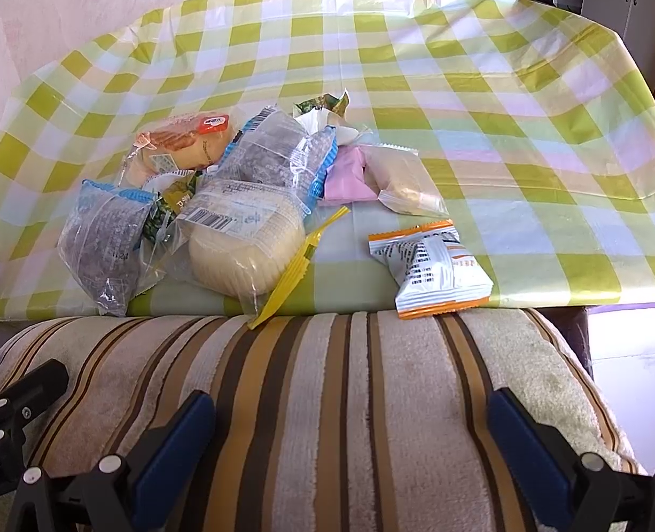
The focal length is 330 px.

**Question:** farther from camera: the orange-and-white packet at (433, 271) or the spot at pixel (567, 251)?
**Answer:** The spot at pixel (567, 251).

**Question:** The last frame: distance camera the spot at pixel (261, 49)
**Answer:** 483 mm.

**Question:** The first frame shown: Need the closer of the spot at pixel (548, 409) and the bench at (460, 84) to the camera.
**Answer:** The spot at pixel (548, 409).

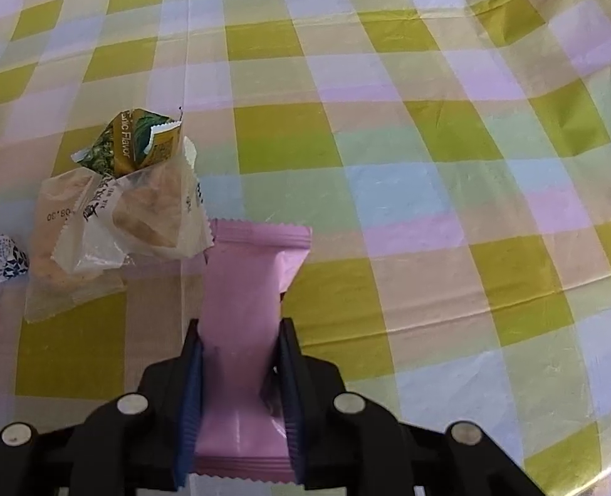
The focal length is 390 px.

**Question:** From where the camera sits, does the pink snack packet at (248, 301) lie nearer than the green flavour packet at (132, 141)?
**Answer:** Yes.

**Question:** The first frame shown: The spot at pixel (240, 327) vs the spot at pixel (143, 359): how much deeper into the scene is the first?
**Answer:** 30 mm.

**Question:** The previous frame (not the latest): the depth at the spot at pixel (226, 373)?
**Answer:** 119 mm.

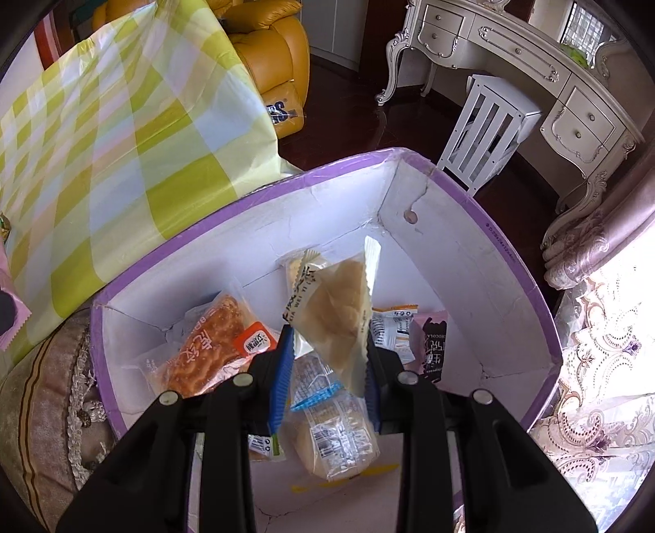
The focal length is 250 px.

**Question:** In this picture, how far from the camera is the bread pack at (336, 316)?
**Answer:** 110 mm.

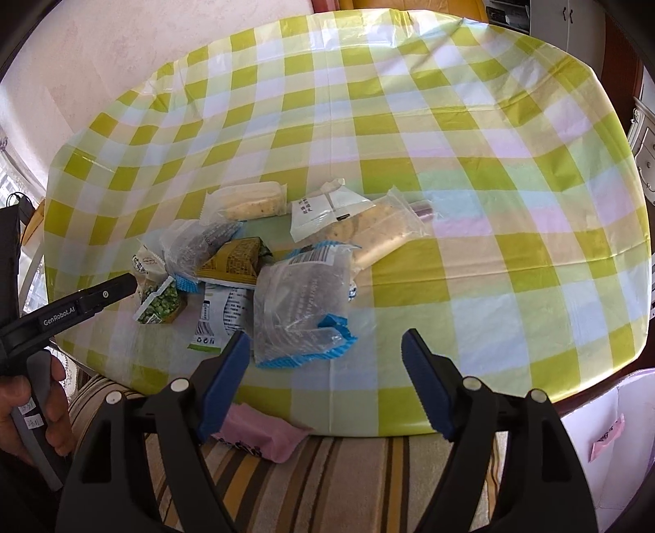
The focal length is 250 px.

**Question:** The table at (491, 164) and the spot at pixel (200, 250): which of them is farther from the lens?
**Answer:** The table at (491, 164).

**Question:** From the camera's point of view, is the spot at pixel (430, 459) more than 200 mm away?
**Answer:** No.

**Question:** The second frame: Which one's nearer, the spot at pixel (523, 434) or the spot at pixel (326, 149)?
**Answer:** The spot at pixel (523, 434).

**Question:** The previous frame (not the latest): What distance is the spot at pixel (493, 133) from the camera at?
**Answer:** 680 mm.

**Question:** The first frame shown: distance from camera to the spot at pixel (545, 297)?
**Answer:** 180 mm.

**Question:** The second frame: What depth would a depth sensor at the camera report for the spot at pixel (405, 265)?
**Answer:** 182 mm.

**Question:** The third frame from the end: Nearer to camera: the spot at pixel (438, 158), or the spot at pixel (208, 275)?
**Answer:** The spot at pixel (208, 275).

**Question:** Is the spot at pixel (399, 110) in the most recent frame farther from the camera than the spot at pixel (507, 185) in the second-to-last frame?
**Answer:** No.

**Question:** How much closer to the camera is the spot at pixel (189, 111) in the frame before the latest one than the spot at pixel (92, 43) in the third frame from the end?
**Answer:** 91 mm.

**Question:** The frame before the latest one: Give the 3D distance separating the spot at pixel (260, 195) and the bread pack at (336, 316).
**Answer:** 106 mm.

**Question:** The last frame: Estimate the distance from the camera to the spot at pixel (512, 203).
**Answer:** 195 mm.

